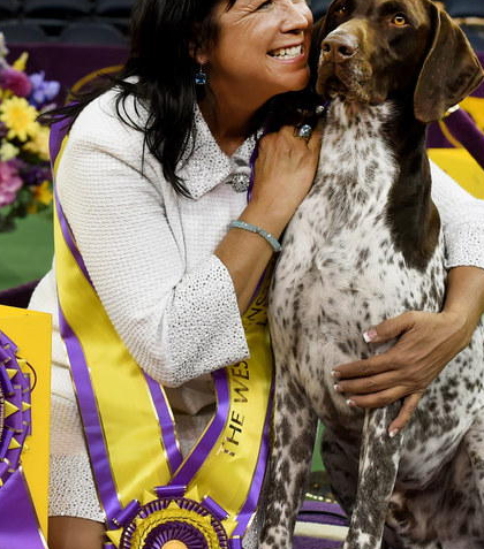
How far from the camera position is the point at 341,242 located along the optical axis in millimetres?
2192

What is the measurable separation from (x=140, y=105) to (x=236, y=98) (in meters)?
0.20

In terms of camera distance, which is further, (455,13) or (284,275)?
(455,13)

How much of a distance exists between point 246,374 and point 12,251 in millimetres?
4060

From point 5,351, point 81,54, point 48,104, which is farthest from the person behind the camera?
point 81,54

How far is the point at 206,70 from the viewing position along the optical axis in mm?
2333

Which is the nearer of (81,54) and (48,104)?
(48,104)

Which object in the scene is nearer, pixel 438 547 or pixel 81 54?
pixel 438 547

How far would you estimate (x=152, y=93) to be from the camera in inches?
90.3

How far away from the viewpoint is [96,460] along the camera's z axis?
228 centimetres

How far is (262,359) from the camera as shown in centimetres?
243

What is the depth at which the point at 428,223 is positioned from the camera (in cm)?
228

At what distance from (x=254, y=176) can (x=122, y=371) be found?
48 centimetres

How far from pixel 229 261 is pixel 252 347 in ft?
0.95

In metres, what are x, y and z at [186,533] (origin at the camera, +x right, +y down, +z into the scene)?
(-0.11, 0.51, 2.22)

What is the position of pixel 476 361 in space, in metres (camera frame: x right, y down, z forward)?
(0.50, 0.19, 2.41)

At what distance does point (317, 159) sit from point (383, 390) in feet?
1.59

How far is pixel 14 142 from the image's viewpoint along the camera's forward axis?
16.6ft

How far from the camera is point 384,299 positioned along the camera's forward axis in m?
2.18

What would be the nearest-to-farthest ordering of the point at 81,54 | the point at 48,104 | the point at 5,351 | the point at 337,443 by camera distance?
1. the point at 5,351
2. the point at 337,443
3. the point at 48,104
4. the point at 81,54

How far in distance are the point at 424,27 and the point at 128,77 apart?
2.11 ft

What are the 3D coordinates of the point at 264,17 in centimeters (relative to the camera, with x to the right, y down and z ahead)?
(4, -50, 223)

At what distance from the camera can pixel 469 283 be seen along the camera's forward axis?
2344 millimetres
